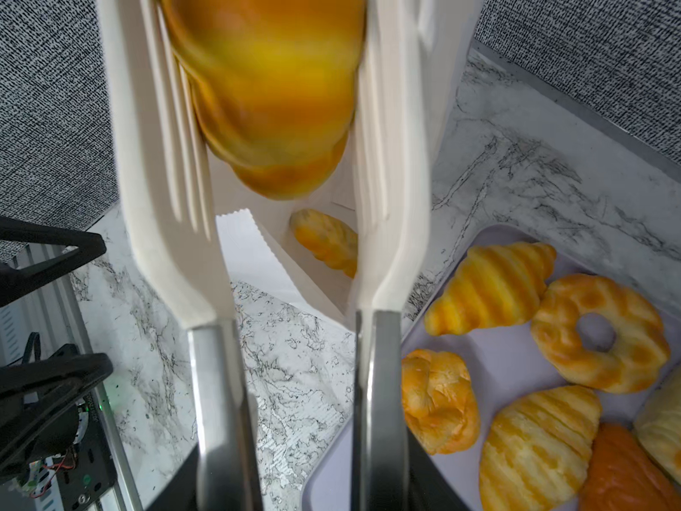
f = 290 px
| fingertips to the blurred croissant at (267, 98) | 0.090 m |
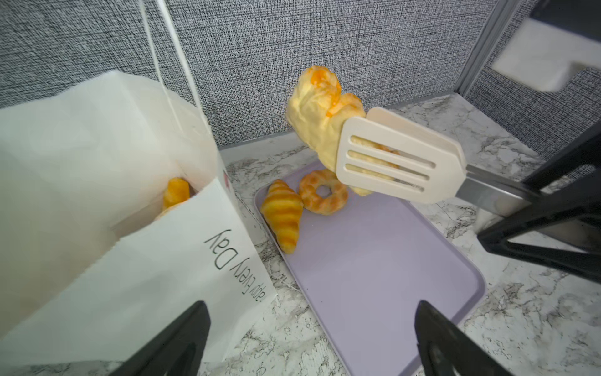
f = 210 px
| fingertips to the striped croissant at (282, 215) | 0.290 m |
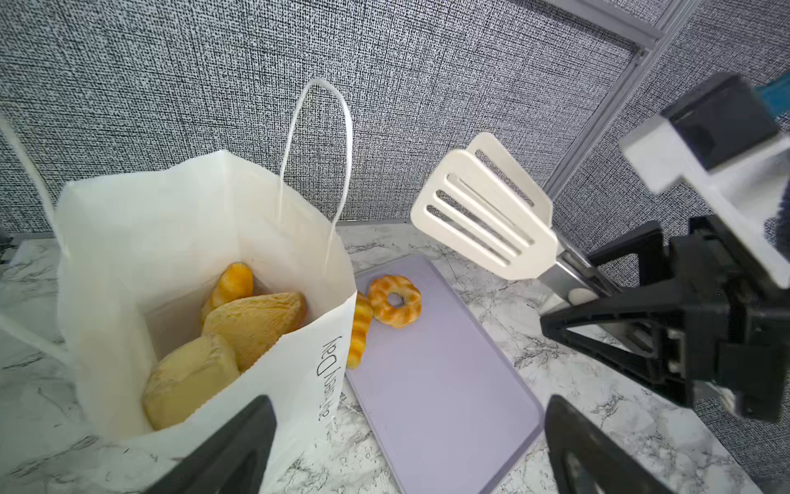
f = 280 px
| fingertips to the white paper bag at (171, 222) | 0.288 m |
